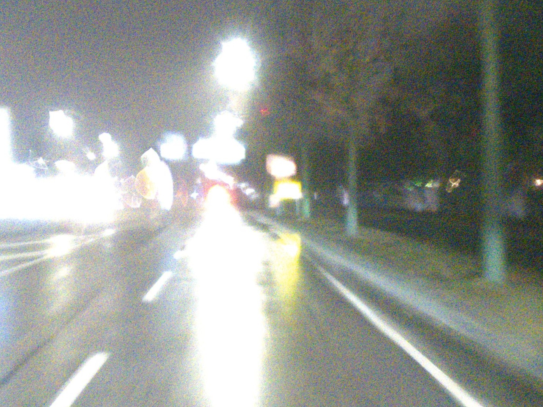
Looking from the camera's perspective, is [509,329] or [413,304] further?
[413,304]

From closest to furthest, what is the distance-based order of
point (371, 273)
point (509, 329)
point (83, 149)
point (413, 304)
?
point (509, 329) → point (413, 304) → point (371, 273) → point (83, 149)

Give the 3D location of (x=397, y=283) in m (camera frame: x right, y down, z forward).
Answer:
(1.96, 1.19, 10.04)

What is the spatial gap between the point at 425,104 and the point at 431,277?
25.2ft

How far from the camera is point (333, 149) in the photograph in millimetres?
33676

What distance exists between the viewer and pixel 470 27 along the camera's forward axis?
1135 centimetres

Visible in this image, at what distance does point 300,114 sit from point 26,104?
15.6 m

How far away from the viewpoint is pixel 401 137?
132 ft

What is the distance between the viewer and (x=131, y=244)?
1846cm

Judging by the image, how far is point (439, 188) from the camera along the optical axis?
4874cm

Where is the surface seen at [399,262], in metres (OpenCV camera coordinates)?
(2.49, 1.09, 12.51)

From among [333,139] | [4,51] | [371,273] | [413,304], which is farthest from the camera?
[333,139]

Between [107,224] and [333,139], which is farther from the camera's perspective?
[333,139]

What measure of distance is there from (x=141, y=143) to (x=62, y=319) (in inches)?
2610

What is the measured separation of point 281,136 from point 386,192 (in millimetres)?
27795

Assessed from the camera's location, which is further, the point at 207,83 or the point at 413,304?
the point at 207,83

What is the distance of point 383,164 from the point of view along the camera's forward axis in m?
57.4

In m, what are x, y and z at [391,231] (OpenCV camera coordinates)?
(4.06, 0.89, 21.67)

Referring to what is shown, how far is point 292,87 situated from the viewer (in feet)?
100.0

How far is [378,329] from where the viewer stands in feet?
24.0

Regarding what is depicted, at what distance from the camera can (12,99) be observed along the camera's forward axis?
70.6 feet

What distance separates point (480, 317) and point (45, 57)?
1862cm

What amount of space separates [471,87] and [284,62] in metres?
9.55
